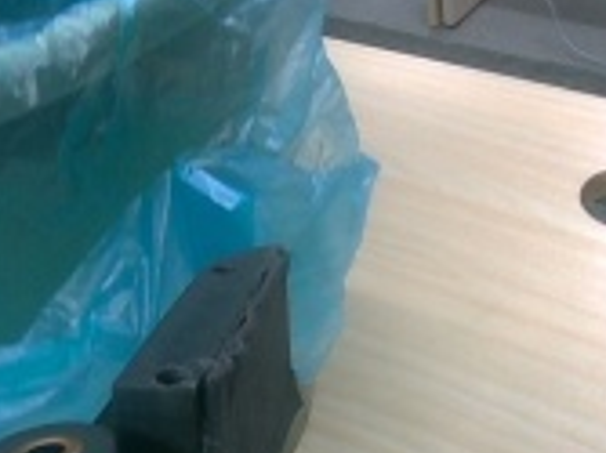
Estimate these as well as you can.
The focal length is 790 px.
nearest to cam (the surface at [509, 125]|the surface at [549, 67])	The surface at [509, 125]
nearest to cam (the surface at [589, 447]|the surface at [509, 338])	The surface at [589, 447]
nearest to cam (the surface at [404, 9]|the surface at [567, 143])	The surface at [567, 143]
